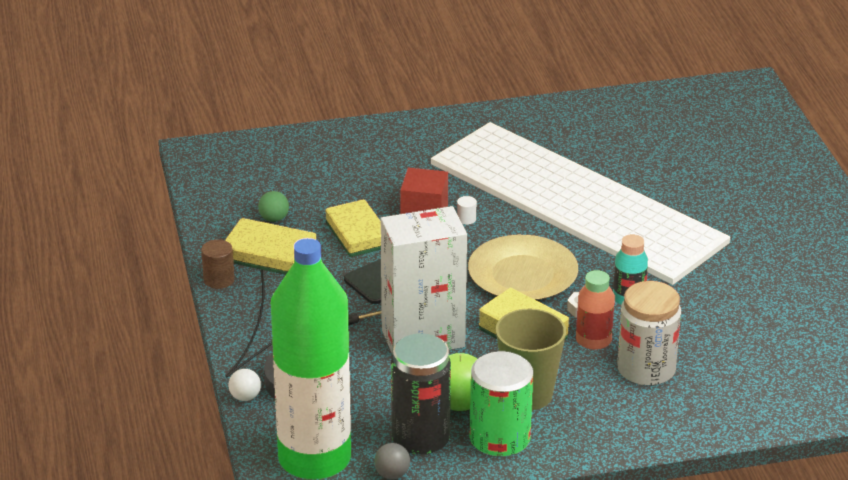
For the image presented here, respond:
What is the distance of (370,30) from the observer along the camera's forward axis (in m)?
5.082

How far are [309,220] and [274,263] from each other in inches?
5.16

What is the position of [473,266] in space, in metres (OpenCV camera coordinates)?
(0.066, 0.036, 2.896)

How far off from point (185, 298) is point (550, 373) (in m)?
1.707

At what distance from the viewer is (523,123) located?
3212mm

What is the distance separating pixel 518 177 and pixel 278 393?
2.223 ft

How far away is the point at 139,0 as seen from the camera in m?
5.196

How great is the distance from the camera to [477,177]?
10.070ft

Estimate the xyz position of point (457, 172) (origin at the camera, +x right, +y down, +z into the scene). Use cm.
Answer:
(4.8, -9.7, 308.7)

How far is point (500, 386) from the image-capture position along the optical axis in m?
2.539

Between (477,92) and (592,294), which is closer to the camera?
(592,294)

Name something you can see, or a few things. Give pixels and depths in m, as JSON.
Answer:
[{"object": "bottle", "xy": [629, 265], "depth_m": 2.810}, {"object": "cube", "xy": [424, 190], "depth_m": 2.966}]

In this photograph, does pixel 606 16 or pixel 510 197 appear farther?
pixel 606 16

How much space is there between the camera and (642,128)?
320.1 centimetres

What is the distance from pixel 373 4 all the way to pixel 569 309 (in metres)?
2.460

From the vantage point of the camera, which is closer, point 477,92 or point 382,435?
point 382,435

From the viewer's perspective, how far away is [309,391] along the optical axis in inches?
98.07

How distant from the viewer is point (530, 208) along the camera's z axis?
301.2cm
